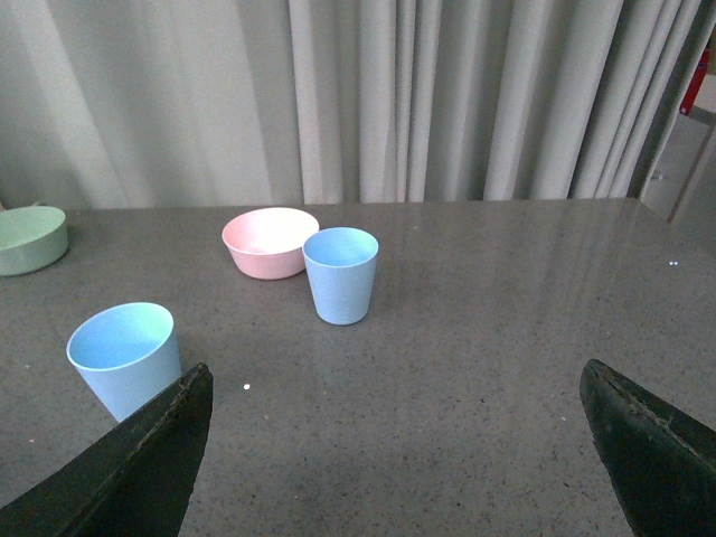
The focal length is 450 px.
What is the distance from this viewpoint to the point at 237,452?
344mm

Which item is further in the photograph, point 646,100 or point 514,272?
point 646,100

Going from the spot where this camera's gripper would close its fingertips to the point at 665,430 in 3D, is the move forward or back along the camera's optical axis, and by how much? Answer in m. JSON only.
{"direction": "back", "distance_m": 0.025}

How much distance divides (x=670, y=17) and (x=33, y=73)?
852mm

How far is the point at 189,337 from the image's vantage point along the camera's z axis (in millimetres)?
456

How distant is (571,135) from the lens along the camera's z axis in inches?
26.51

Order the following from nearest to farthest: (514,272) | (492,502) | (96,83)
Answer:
(492,502), (514,272), (96,83)

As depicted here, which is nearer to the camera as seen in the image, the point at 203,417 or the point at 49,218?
the point at 203,417

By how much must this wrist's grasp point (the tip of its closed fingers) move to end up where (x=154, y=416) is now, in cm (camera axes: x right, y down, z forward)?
(-4.4, 0.3, -2.2)

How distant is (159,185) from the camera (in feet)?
2.36

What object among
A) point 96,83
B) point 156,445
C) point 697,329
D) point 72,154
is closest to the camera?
point 156,445

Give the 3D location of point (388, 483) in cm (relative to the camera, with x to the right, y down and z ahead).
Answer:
(2.2, 15.3, 32.3)

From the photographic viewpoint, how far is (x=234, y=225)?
57.8 cm

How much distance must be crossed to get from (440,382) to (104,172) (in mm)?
601

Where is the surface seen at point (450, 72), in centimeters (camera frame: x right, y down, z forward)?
(13.2, -29.0, 63.7)

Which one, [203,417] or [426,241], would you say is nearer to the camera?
[203,417]

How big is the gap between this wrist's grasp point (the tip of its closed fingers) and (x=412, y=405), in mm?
298

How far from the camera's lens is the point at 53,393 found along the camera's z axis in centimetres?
39.4

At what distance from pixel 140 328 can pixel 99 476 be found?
34.6cm

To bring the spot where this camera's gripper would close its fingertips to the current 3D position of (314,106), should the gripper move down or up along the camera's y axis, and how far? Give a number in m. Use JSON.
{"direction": "up", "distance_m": 0.262}

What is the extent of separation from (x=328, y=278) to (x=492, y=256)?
0.26 m

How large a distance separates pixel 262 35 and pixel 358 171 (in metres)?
0.24

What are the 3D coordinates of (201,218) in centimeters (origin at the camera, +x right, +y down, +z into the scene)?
(-24.0, -8.5, 68.3)

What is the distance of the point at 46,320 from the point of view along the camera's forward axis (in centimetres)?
47.9

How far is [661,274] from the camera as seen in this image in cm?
55.3

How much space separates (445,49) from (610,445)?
63.5 cm

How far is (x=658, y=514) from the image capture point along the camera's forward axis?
0.08 metres
